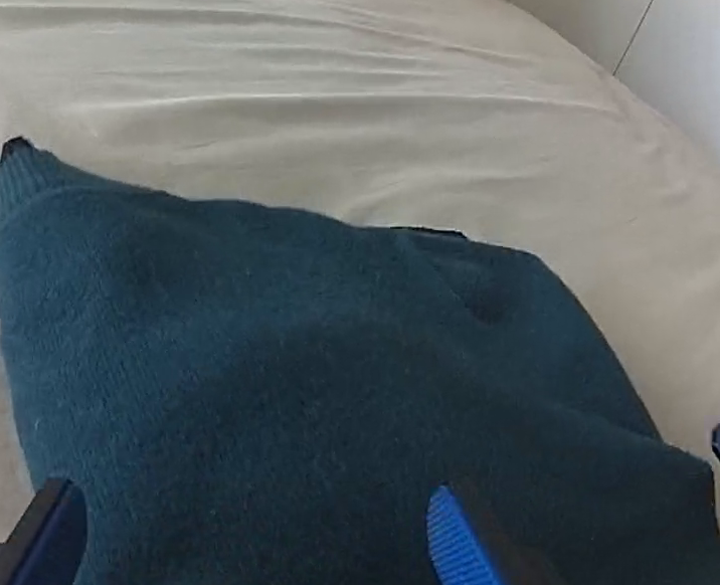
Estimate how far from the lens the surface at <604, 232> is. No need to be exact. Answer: 46 centimetres
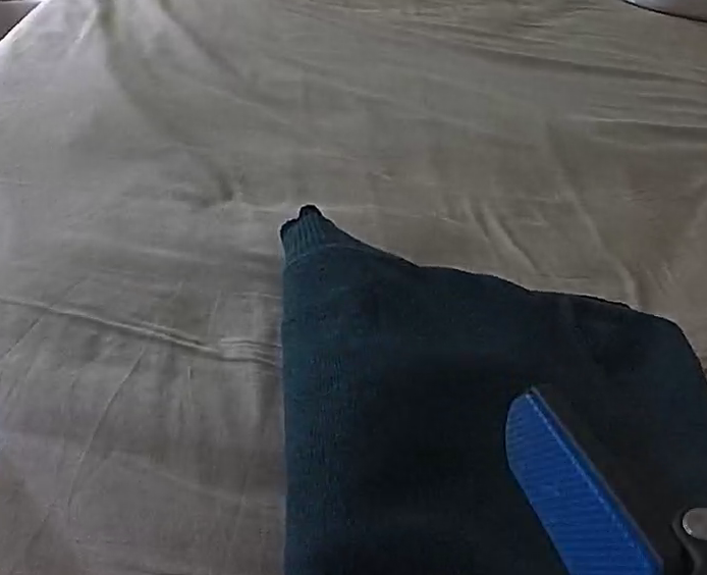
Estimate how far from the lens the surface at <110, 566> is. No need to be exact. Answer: 25 centimetres
